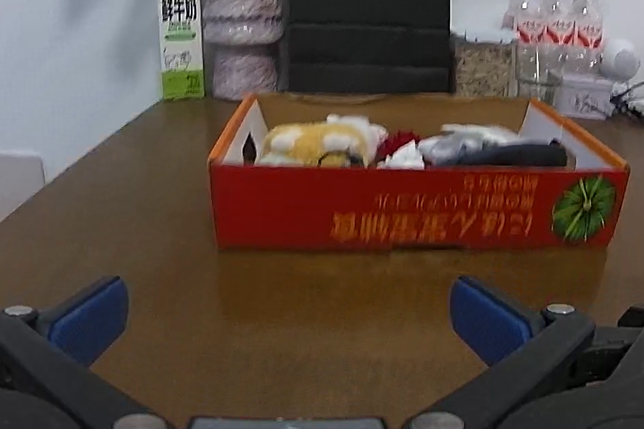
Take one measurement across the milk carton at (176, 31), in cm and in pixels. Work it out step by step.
Real size ≈ 7.3 cm
Edge pixels: (159, 32), (202, 30)
Size in pixels = √((202 - 159)² + (32 - 30)²) = 43 px
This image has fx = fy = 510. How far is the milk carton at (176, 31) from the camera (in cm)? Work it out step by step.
Distance = focal length · real size / size in pixels = 510 · 7.3 / 43 = 86.6 cm
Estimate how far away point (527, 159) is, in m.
0.354
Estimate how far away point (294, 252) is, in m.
0.381
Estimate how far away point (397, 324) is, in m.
0.298
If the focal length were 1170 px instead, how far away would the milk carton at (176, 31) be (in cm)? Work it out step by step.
Distance = focal length · real size / size in pixels = 1170 · 7.3 / 43 = 198.6 cm
